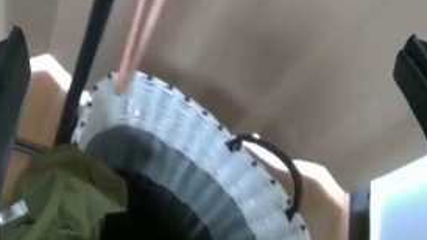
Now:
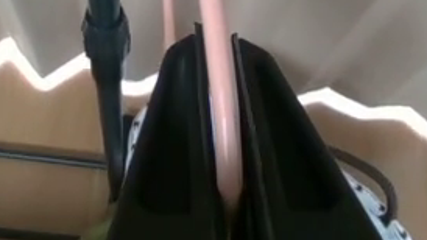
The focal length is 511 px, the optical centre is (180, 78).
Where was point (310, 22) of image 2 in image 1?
[252, 60]
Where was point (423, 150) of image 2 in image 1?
[330, 212]
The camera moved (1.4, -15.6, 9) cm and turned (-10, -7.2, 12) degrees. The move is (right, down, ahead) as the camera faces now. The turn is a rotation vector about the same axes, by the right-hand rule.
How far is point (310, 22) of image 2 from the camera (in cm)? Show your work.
In image 1: (252, 60)
Lens distortion: small
Without the rotation = (252, 60) rotated by (10, 7.2, -12) degrees = (306, -54)
Parallax in y = -54 - 22 = -76 px
Pixels from centre = -54 - 78 = -132 px
Depth = (focal length * move down - pixels from centre * move ahead) / parallax = (511 * (-15.6) - (-132) * 9) / (-76) = (-7971.6 - (-1188)) / (-76) = -6783.6 / (-76) = 89.3 cm
